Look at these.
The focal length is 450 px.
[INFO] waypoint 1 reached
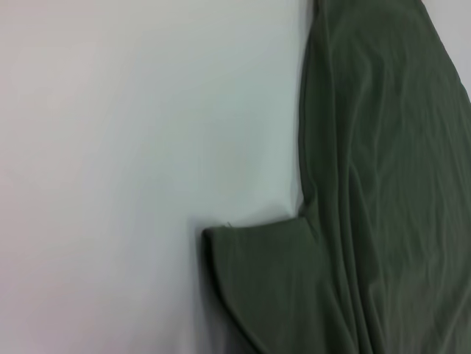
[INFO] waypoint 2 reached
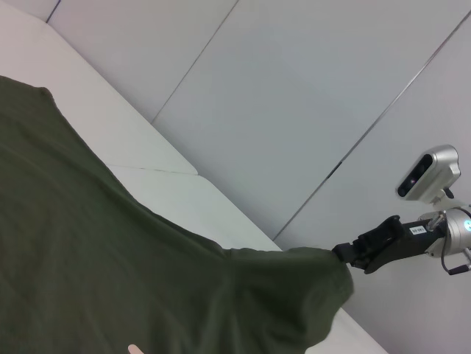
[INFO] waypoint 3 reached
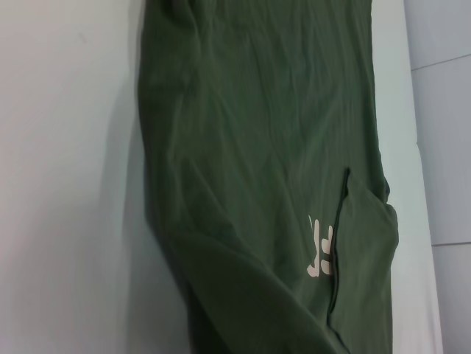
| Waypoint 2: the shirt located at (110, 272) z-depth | 43.4 centimetres |
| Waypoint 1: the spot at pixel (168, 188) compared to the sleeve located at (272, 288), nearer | The spot at pixel (168, 188) |
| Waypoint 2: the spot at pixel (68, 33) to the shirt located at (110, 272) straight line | 83.6 centimetres |
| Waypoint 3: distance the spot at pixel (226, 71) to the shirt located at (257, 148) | 5.8 centimetres |
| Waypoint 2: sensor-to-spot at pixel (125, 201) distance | 56.9 centimetres |
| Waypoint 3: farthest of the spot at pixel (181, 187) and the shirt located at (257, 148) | The shirt located at (257, 148) |
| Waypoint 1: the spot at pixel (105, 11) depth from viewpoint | 19.8 centimetres |
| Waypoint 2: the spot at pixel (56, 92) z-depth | 75.5 centimetres |
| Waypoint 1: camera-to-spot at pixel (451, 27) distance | 68.6 centimetres |
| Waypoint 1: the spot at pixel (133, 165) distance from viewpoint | 19.2 centimetres |
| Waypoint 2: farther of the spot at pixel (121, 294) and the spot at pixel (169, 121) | The spot at pixel (169, 121) |
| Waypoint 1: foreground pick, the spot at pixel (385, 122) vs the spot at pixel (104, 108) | The spot at pixel (104, 108) |
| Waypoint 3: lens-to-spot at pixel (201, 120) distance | 24.7 centimetres |
